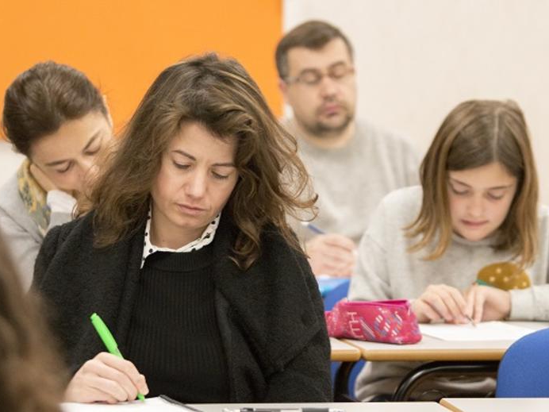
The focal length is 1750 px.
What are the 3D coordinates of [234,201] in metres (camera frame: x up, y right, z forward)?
(0.01, -0.09, 4.12)

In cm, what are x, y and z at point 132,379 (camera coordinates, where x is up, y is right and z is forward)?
(-33, -27, 331)

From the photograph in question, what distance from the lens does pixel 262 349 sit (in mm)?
3951

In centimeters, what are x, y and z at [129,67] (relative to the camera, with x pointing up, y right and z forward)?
(65, -68, 820)

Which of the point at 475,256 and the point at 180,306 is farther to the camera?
the point at 475,256

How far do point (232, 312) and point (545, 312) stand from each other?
66.7 inches

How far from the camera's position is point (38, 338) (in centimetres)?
148

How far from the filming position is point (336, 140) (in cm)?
817

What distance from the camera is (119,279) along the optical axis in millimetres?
3941

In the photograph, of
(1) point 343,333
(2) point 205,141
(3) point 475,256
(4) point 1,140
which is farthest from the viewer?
(4) point 1,140

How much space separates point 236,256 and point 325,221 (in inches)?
148

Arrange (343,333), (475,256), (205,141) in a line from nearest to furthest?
(205,141)
(343,333)
(475,256)

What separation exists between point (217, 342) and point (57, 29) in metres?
4.32

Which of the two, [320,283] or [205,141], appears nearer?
[205,141]

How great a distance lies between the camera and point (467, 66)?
8852 millimetres

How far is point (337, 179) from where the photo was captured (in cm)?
803

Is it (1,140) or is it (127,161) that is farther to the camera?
(1,140)

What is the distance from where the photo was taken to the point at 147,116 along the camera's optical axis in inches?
158

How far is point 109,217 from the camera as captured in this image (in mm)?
4055

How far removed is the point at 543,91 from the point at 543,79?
6 cm

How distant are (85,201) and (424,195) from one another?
1.74m

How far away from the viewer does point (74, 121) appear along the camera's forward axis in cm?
515

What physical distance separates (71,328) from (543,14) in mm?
5336
